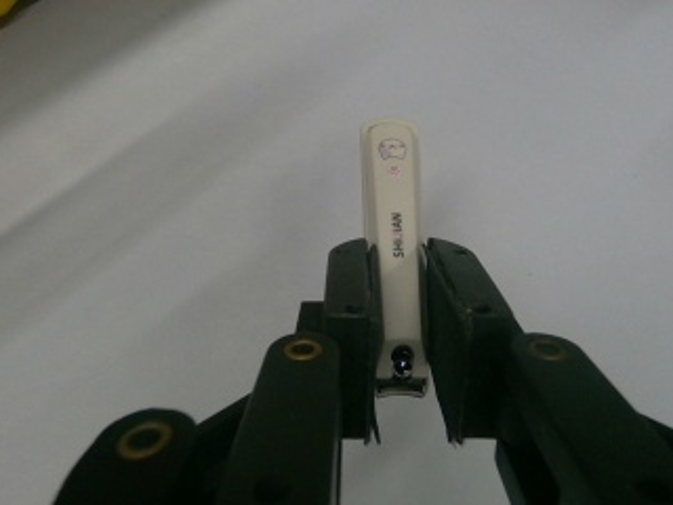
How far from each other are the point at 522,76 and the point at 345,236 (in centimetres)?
10.7

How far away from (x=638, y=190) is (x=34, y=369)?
22.0 cm

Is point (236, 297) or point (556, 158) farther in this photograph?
point (556, 158)

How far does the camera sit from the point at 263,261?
6.28 inches

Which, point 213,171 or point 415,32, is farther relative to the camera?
point 415,32

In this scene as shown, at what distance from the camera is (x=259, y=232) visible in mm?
164

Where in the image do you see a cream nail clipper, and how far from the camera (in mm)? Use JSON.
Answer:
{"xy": [392, 200], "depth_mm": 95}

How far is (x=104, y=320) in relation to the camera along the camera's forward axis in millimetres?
152

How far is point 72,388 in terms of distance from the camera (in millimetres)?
144

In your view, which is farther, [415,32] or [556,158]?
[415,32]

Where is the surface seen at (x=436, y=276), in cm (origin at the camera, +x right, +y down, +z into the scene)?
(1.9, 0.5, 8.7)

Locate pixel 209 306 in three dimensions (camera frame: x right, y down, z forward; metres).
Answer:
(-0.042, 0.018, 0.153)

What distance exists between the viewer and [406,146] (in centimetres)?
10.0

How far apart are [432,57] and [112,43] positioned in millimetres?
139

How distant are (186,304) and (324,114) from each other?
91mm

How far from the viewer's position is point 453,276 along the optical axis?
8.4 cm

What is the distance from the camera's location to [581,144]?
17.8 centimetres

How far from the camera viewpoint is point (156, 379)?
0.144 meters
